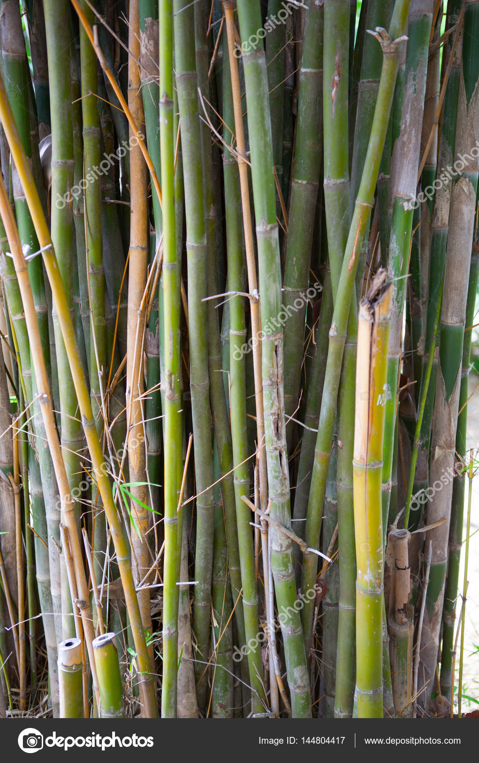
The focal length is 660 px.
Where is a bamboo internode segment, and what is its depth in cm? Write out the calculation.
Position in the image: (371, 492)
Edge pixels: (365, 715), (380, 269)
Apparent span = √((380 - 365)² + (715 - 269)²) = 446 px
Real span ≈ 95.0 cm
Distance = focal length · real span / apparent span = 660 · 95.0 / 446 = 140.6 cm
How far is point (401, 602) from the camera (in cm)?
189.1
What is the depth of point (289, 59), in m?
1.82
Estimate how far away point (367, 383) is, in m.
1.29
